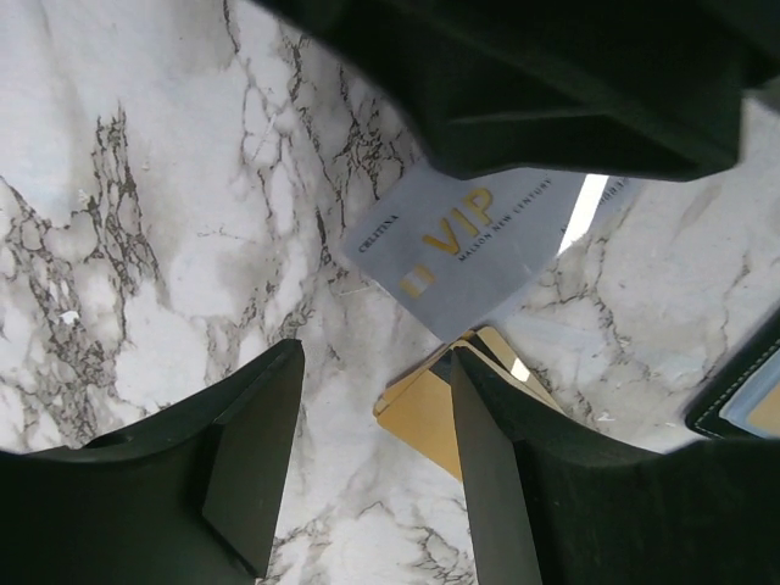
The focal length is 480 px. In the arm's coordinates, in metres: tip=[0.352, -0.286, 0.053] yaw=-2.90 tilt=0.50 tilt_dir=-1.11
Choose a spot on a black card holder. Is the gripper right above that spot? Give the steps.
Black card holder: at (702, 417)
Going straight down, the gripper lands at: (387, 312)
Offset right in the picture ≈ 0.121 m
Offset up in the picture ≈ -0.037 m
Picture right, in the arm's axes = (cos(yaw), sin(yaw)) = (cos(-2.90), sin(-2.90)) = (-0.971, -0.239)
Picture up, in the arm's axes = (-sin(yaw), cos(yaw)) = (0.239, -0.971)
Move = offset right × picture right + offset up × picture up = 0.121 × (-0.971, -0.239) + (-0.037) × (0.239, -0.971) = (-0.126, 0.007) m
Target = tip + move = (0.352, -0.286) + (-0.126, 0.007) = (0.226, -0.279) m
Length of the move = √((-0.126)² + 0.007²) = 0.126 m
Lined up (within 0.02 m)? 0.126 ≥ 0.02, so no
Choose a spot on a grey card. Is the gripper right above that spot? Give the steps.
Grey card: at (451, 244)
Going straight down, the gripper lands at: (387, 312)
Offset right in the picture ≈ 0.022 m
Offset up in the picture ≈ 0.028 m
Picture right, in the arm's axes = (cos(yaw), sin(yaw)) = (cos(-2.90), sin(-2.90)) = (-0.971, -0.239)
Picture up, in the arm's axes = (-sin(yaw), cos(yaw)) = (0.239, -0.971)
Move = offset right × picture right + offset up × picture up = 0.022 × (-0.971, -0.239) + 0.028 × (0.239, -0.971) = (-0.015, -0.032) m
Target = tip + move = (0.352, -0.286) + (-0.015, -0.032) = (0.337, -0.318) m
Length of the move = √((-0.015)² + (-0.032)²) = 0.035 m
Lined up (within 0.02 m)? 0.035 ≥ 0.02, so no
